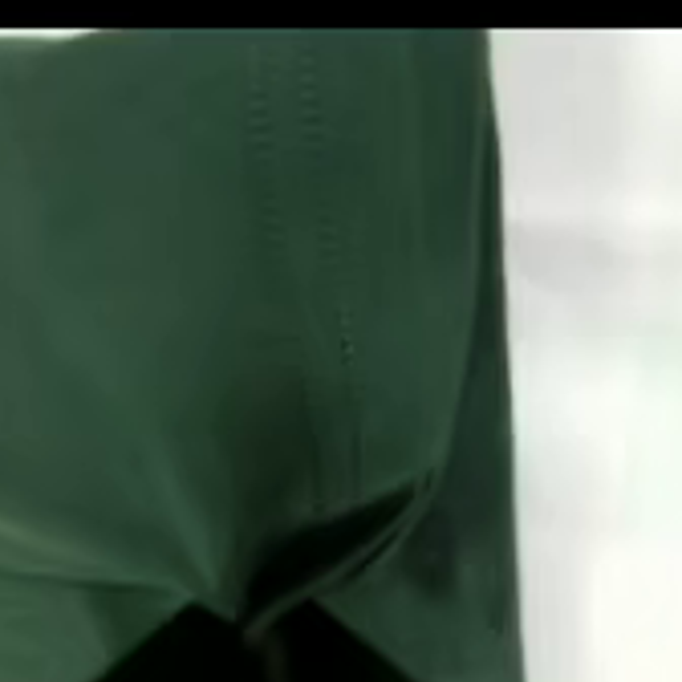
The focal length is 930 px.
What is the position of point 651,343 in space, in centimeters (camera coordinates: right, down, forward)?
(5.0, 0.1, 15.8)

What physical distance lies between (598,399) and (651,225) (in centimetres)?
3.2

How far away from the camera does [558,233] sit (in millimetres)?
157

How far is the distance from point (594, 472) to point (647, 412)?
0.051ft

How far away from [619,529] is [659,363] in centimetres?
3.4

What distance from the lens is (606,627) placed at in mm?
183

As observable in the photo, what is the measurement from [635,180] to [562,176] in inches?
0.42

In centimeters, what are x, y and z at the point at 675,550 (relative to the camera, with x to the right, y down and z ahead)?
(5.9, 3.7, 17.1)

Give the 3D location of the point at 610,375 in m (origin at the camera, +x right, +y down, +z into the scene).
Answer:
(0.045, 0.006, 0.163)

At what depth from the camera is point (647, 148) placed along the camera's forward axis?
0.147m

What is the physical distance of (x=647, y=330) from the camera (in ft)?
0.518

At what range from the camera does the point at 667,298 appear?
0.155 m

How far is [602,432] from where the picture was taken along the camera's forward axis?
0.168 meters

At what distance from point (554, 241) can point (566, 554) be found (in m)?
0.062

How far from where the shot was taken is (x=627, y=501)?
17.1 cm

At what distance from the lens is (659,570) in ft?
0.570

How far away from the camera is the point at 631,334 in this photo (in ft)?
0.522
